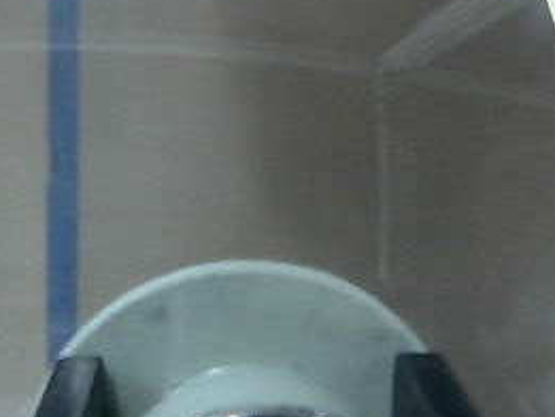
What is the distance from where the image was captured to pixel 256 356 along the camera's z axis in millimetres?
149

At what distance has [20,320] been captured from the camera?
1.016 ft

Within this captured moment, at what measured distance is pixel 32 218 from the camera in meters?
0.303

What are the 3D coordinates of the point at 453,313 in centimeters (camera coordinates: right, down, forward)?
(5.3, 3.2, 31.1)

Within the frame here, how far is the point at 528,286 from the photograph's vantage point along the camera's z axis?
0.311 meters

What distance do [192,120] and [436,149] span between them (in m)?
0.073

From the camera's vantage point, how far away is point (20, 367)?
12.30 inches

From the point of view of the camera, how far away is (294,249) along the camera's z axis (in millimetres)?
306

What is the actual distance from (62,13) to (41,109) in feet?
0.097

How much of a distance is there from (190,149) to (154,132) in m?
0.012

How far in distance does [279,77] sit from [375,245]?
0.193ft

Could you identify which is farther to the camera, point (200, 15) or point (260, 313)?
point (200, 15)

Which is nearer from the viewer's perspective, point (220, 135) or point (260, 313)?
point (260, 313)

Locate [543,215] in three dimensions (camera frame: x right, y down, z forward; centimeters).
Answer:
(7.9, 0.2, 30.6)

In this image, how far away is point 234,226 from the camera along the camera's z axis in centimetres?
30.5

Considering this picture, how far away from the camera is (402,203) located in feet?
0.999

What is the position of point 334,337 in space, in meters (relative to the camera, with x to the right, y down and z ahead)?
(0.009, 0.019, 0.153)

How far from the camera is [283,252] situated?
306 mm

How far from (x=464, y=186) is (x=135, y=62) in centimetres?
10.5

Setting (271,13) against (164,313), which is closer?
(164,313)

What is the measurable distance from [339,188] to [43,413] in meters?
0.181
